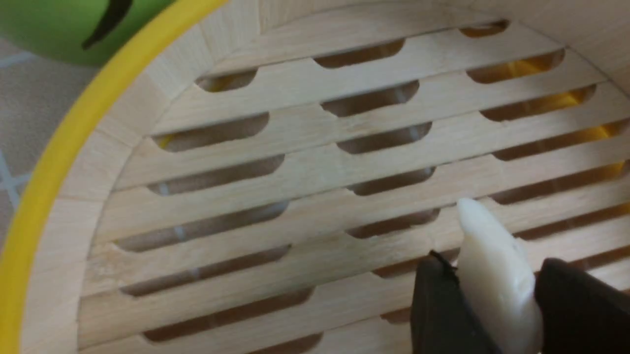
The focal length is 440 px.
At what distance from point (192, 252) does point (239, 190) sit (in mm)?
24

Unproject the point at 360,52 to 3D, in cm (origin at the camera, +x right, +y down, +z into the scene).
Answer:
(1.4, -4.3, 14.6)

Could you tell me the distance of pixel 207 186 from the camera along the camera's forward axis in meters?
0.140

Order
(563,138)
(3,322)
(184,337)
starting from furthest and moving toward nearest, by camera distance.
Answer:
(563,138)
(184,337)
(3,322)

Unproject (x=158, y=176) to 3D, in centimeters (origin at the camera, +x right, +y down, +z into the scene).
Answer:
(-4.8, -0.2, 13.4)

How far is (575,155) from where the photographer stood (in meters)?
0.152

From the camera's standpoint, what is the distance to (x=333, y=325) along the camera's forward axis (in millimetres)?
140

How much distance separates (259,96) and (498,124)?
0.081 metres

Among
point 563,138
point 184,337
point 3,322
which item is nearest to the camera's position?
point 3,322

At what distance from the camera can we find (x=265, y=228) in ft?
0.456

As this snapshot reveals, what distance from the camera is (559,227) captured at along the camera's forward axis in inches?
5.95

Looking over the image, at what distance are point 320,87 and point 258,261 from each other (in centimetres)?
5.9

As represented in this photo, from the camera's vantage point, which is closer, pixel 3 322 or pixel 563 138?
pixel 3 322

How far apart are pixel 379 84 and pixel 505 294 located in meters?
0.077

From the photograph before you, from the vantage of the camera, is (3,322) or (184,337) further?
(184,337)

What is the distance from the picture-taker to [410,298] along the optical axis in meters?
0.143

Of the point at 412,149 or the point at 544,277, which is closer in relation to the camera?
the point at 544,277

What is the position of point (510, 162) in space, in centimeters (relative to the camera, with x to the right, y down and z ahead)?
(6.5, -0.7, 15.1)

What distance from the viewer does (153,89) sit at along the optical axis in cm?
12.3

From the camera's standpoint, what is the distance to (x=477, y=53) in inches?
5.93

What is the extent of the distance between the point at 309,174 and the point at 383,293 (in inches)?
1.76

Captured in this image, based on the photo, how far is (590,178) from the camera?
0.154 meters

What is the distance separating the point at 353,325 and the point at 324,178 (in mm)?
47
